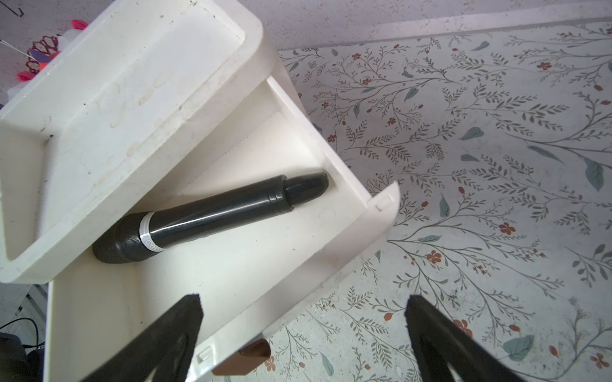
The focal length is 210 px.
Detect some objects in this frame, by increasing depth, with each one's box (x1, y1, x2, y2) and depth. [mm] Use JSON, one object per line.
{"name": "black marker pen", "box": [93, 173, 328, 263], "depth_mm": 193}
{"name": "white plastic drawer organizer", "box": [0, 0, 399, 382], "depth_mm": 195}

